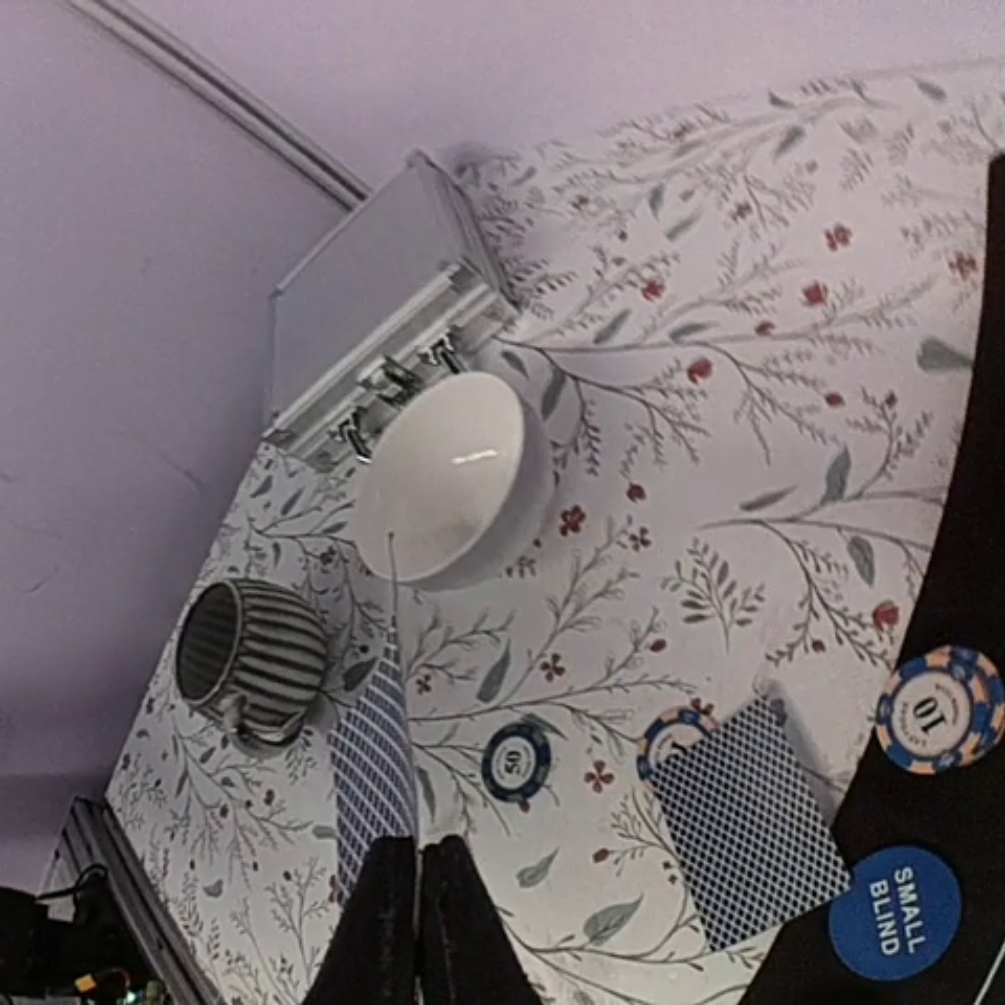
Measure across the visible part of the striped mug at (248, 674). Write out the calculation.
True size: about 9.8 cm
Edge pixels: (211, 722), (306, 602)
Apparent size = sqrt((306 - 211)^2 + (722 - 602)^2) = 153 px
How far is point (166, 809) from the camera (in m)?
0.537
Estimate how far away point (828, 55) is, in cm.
33.4
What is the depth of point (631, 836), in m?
0.270
